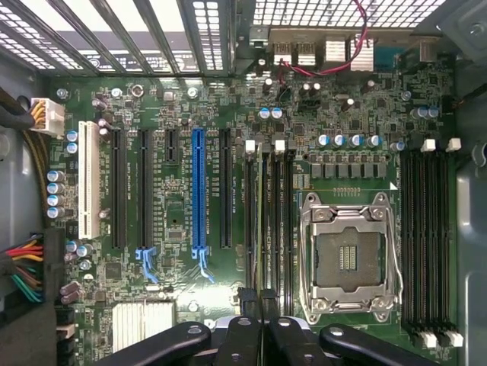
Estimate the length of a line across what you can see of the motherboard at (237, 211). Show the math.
Real size: about 31.8 cm
Edge pixels: (49, 213), (454, 210)
Size in pixels = sqrt((454 - 49)^2 + (213 - 210)^2) = 405 px
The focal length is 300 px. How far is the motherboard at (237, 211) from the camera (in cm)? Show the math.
Distance from the camera = focal length * real size / size in pixels = 300 * 31.8 / 405 = 23.6 cm
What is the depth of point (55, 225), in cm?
22.9
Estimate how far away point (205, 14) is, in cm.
15.0
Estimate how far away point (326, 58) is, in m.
0.211
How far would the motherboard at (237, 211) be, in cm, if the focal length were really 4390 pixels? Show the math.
Distance from the camera = focal length * real size / size in pixels = 4390 * 31.8 / 405 = 344.7 cm
